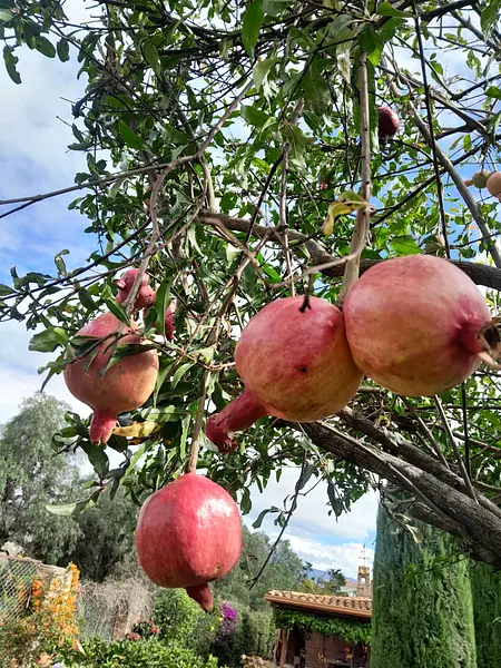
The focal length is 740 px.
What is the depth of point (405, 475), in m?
0.605
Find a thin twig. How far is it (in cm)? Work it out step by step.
Location: (364, 187)
Edge pixels: (340, 305), (364, 51)
Size in the image = sqrt((364 - 340)^2 + (305 - 51)^2) = 255 px
Actual size: about 16.9 cm
Distance from the camera = focal length * actual size / size in the image = 740 * 16.9 / 255 = 49.0 cm
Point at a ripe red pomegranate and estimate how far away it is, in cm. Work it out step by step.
Location: (288, 367)
Edge pixels: (215, 443), (342, 314)
Size in the image = sqrt((342 - 215)^2 + (443 - 314)^2) = 181 px
Actual size: about 11.9 cm
Distance from the camera = focal length * actual size / size in the image = 740 * 11.9 / 181 = 48.7 cm
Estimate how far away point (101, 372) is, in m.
0.506
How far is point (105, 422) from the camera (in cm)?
51.1
